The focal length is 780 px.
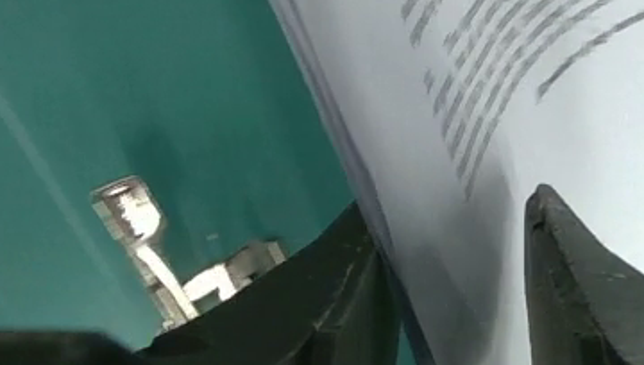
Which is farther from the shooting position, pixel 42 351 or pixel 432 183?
pixel 432 183

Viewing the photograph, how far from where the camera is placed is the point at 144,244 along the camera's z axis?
7.25 inches

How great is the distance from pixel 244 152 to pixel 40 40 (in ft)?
0.163

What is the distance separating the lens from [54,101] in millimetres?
175

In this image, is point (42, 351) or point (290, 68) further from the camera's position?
point (290, 68)

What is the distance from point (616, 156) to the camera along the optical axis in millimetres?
189

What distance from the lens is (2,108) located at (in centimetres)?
17.3

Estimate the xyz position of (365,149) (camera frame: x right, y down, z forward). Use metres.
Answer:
(0.007, -0.005, 0.113)

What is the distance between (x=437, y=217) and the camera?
0.130 m

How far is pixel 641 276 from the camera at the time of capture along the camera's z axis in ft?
0.305

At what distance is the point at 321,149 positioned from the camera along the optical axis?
195mm

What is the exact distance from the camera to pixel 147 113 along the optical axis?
0.595 ft

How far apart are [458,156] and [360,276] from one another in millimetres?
47

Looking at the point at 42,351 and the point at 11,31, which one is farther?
the point at 11,31

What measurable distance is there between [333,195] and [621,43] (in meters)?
0.081

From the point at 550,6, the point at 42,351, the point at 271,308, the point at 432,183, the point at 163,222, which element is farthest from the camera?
the point at 163,222

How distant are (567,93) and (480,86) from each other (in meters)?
0.038

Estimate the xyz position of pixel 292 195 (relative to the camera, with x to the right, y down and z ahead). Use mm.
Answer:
(-6, 3, 196)

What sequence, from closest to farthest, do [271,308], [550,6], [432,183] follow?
[271,308] → [432,183] → [550,6]

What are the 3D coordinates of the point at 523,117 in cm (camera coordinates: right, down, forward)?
(4.4, -1.4, 16.6)

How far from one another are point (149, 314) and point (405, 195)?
9.1 cm

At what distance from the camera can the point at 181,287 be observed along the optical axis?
0.615 ft

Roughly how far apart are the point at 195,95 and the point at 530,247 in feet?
0.303
